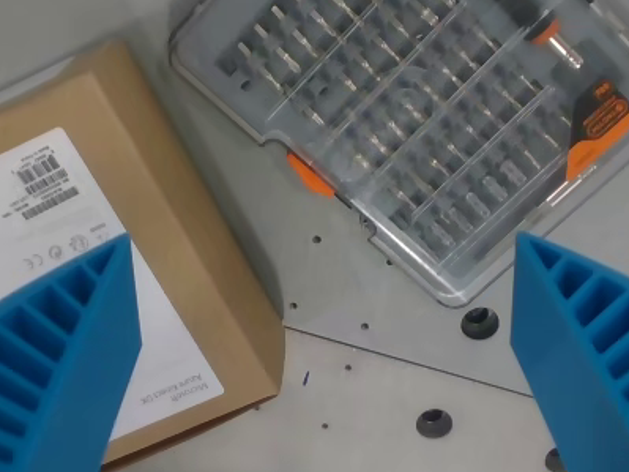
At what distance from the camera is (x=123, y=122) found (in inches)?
13.91

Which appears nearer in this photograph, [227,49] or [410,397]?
[227,49]

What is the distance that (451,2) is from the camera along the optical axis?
1.234 feet

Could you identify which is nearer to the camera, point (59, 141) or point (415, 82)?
point (59, 141)

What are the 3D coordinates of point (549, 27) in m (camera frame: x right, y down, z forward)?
(0.093, -0.083, 0.381)

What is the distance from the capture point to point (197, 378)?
1.292 feet

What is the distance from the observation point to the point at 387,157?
15.77 inches

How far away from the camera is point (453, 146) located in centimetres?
39.9

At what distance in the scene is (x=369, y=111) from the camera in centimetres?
39.4

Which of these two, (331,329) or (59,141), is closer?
(59,141)

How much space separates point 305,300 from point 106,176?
13.0 centimetres

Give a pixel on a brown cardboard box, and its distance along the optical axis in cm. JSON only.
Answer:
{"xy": [48, 243], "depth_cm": 36.9}

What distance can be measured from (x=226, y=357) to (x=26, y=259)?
0.088m

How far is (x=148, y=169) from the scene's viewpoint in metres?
0.359

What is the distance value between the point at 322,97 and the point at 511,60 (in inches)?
3.05

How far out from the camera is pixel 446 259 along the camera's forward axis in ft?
1.369

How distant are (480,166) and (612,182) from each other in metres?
0.068

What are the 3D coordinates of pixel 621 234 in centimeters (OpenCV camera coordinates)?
(14.1, -0.1, 43.7)

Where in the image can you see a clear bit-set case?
[428, 86]
